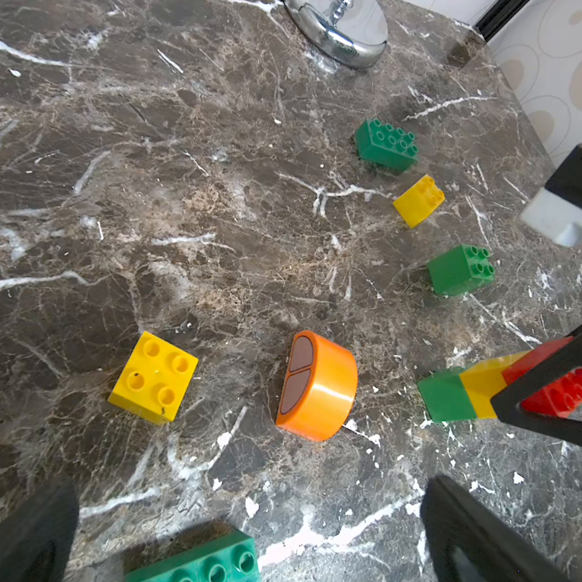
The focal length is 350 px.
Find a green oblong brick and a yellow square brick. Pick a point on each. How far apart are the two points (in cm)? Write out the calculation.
Green oblong brick: at (196, 576), depth ≈ 16.7 cm
Yellow square brick: at (154, 378), depth ≈ 17.0 cm
Offset in the image plane ≈ 9.1 cm
Depth offset = 17.0 − 16.7 = 0.3 cm
Distance = √(offset in the image plane² + depth offset²) = √(9.1² + 0.3²) = 9.1 cm
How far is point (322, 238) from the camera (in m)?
0.302
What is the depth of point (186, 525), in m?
0.190
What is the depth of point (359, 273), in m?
0.307
